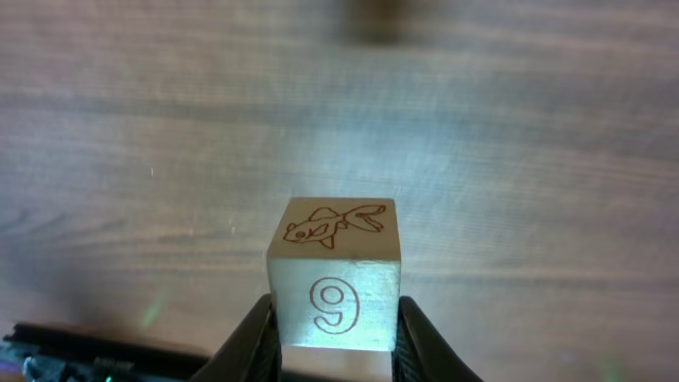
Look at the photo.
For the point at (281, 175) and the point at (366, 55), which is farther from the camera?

the point at (281, 175)

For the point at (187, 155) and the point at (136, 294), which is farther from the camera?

the point at (136, 294)

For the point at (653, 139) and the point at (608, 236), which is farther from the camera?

the point at (608, 236)

